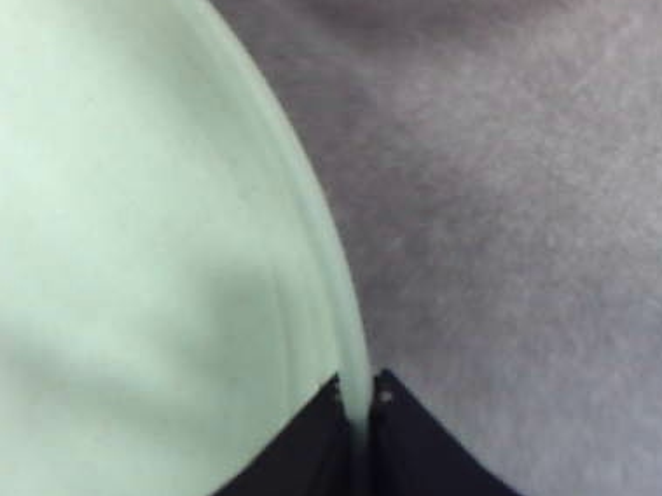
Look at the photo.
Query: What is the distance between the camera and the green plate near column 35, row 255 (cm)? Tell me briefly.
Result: Around 16.9cm.
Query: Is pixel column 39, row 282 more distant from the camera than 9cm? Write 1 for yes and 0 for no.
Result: 1
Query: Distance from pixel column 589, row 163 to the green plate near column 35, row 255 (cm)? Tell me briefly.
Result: 14.1cm or so.
